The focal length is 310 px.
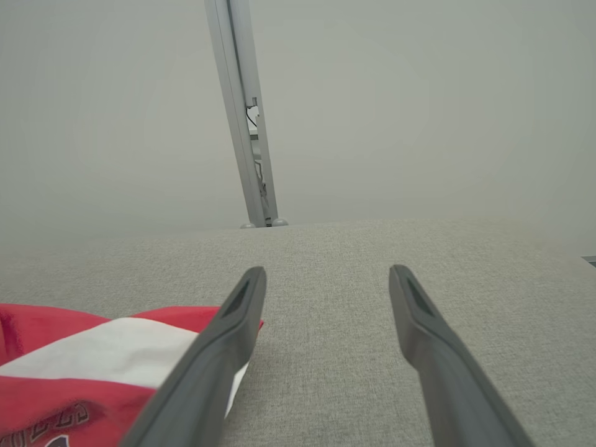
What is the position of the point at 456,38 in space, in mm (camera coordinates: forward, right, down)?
(561, 291, -341)

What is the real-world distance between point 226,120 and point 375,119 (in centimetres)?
30.1

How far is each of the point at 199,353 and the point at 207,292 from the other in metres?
0.226

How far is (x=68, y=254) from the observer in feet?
1.312

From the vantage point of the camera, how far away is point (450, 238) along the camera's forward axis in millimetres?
349

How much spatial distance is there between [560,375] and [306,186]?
1.915 ft

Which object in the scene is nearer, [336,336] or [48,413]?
[48,413]

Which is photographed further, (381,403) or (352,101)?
(352,101)

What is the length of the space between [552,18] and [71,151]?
3.167 ft

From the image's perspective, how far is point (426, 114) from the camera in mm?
623

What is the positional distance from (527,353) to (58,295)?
15.93 inches

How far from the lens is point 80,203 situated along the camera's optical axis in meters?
0.721

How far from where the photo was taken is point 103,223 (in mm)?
741

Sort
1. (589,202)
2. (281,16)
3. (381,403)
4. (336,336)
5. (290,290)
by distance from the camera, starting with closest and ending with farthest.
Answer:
(381,403)
(336,336)
(290,290)
(281,16)
(589,202)

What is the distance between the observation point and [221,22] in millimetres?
574

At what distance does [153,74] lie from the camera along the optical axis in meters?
0.609

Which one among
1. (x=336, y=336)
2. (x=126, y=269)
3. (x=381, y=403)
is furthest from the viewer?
(x=126, y=269)

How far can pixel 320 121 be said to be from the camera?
0.643m

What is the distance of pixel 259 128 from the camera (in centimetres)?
65.6

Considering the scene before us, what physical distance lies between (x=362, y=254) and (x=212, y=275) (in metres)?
0.158

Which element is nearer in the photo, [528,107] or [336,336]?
[336,336]

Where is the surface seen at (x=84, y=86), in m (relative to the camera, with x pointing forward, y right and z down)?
(0.619, -0.399, -0.256)

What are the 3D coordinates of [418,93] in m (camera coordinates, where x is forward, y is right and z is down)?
(0.608, 0.239, -0.257)
